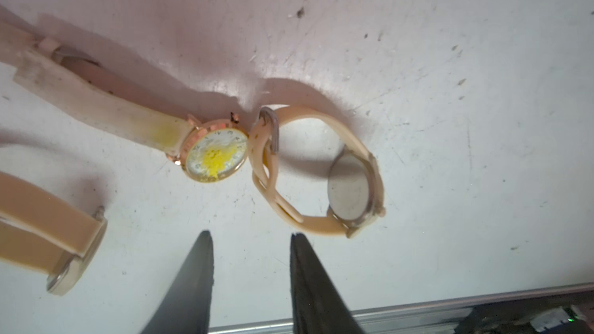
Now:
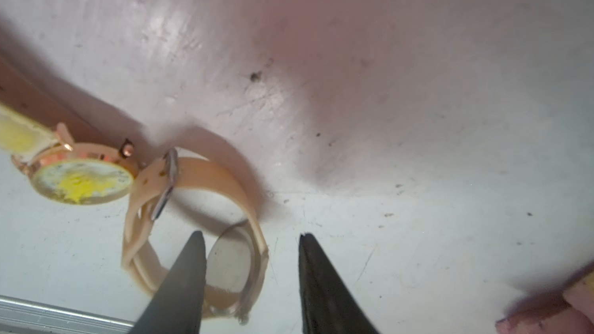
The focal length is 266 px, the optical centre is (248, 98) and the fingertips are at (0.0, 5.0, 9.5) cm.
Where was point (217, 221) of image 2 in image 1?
[321, 161]
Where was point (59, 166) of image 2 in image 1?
[197, 147]
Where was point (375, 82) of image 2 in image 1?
out of view
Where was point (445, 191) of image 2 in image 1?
[498, 32]
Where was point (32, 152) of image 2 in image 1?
[179, 144]
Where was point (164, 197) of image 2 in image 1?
[275, 136]
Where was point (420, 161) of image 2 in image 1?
[460, 15]
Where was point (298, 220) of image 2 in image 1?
[386, 127]
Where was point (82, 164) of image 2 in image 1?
[211, 140]
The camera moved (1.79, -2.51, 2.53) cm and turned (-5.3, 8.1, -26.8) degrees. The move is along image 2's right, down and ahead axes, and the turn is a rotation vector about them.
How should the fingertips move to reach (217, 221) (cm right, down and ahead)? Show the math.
Same point in image 1: (321, 161)
Lens distortion: small
With the camera's turn undone = (321, 161) rotated by (5.3, -8.1, 26.8) degrees = (253, 152)
Disparity in y = 152 - 221 = -69 px
Pixels from centre = 152 - 98 = 54 px
Depth = (focal length × move down - pixels from centre × move ahead) / disparity = (266 × (-2.51) - 54 × 2.53) / (-69) = (-667.66 - 136.62) / (-69) = -804.28 / (-69) = 11.7 cm
Right of the camera ≈ -1.4 cm
Down from the camera ≈ 5.1 cm
From the fingertips = (right, down, depth) - fingertips = (-1.4, 5.1, 11.7) - (0.0, 5.0, 9.5) = (-1.4, 0.1, 2.2) cm
Between the fingers? no
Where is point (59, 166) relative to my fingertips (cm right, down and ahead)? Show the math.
Same point in image 1: (197, 147)
Lens distortion: small
With the camera's turn undone = (197, 147) rotated by (5.3, -8.1, 26.8) degrees = (147, 86)
Disparity in x = 147 - 59 = 88 px
Pixels from centre = 147 - 248 = -101 px
Depth = (focal length × move right - pixels from centre × move ahead) / disparity = (266 × 1.79 - (-101) × 2.53) / 88 = (476.14 - (-255.53)) / 88 = 731.67 / 88 = 8.3 cm
Right of the camera ≈ -6.0 cm
Down from the camera ≈ 2.0 cm
From the fingertips = (right, down, depth) - fingertips = (-6.0, 2.0, 8.3) - (0.0, 5.0, 9.5) = (-6.0, -3.0, -1.2) cm
Between the fingers? no
